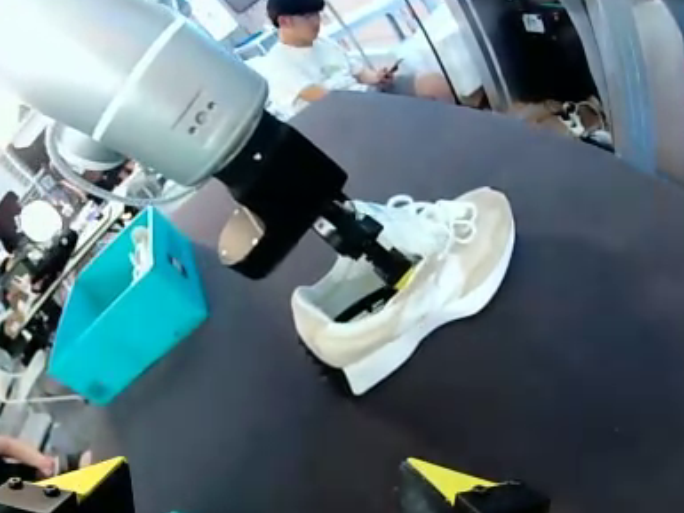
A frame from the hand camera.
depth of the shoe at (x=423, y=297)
The shoe at (x=423, y=297) sits about 1.2 ft away.
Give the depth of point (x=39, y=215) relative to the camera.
About 11.1 ft.
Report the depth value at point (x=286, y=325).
Close to 1.7 ft.
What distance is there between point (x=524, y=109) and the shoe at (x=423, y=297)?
Roughly 7.1 ft in a straight line.
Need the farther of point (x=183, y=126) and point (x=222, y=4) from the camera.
Point (x=222, y=4) is more distant.
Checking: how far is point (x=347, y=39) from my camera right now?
Estimated at 5.7 ft.
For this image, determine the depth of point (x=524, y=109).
The camera is 6.5 ft from point (x=524, y=109).
